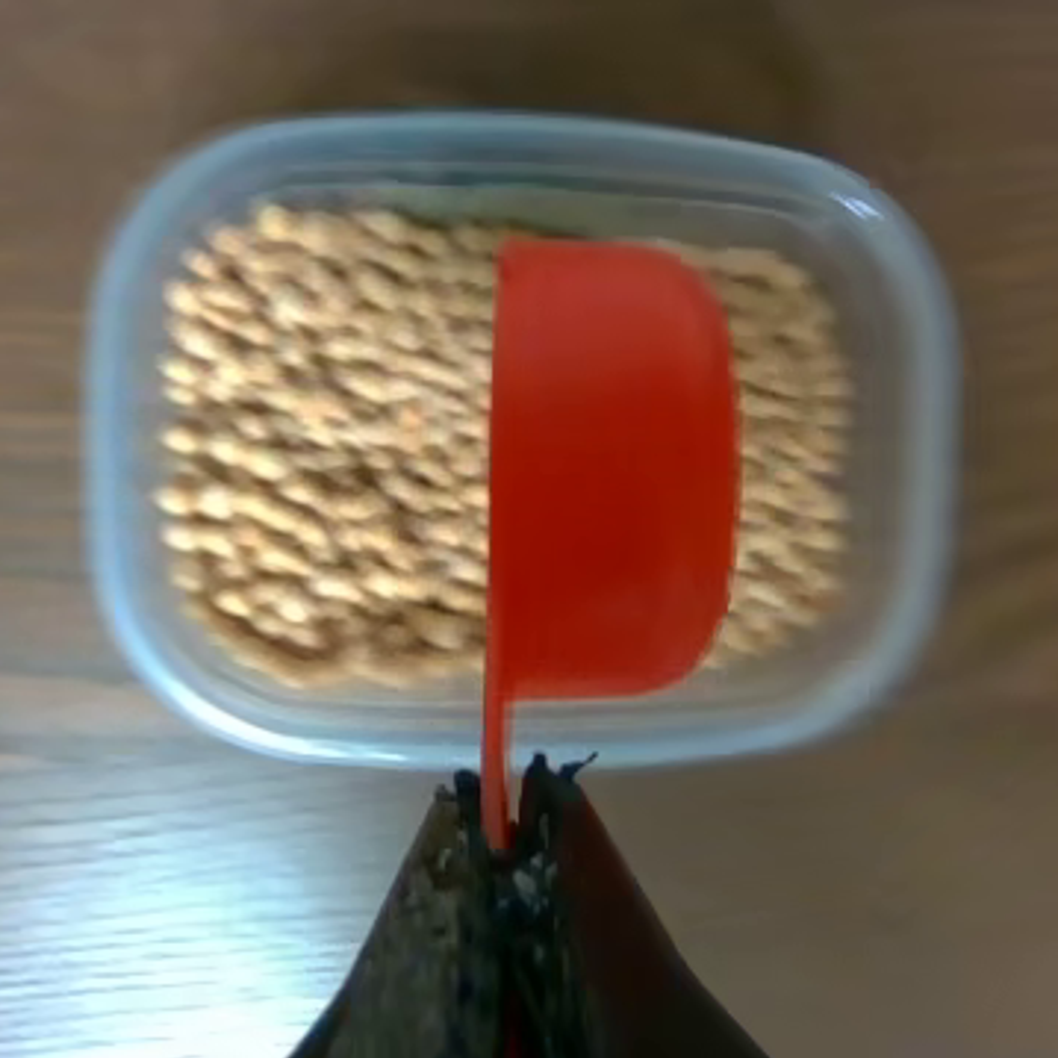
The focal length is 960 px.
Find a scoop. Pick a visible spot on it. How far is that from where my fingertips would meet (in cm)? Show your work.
Where the fingertips would meet: pixel (481, 876), depth ≈ 9.5 cm
Scoop: pixel (614, 490), depth ≈ 10.6 cm
Forward = object depth − fingertip depth = 10.6 − 9.5 = 1.1 cm
Right of the fingertips ≈ 1.5 cm
Down from the fingertips ≈ -3.9 cm
Total distance = √(forward² + right² + down²) = √(1.1² + 1.5² + (-3.9)²) = 4.3 cm
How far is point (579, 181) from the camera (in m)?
0.18
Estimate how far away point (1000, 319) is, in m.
0.26
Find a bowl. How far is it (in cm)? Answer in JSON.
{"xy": [593, 178], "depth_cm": 18.0}
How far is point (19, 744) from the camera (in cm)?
23.9
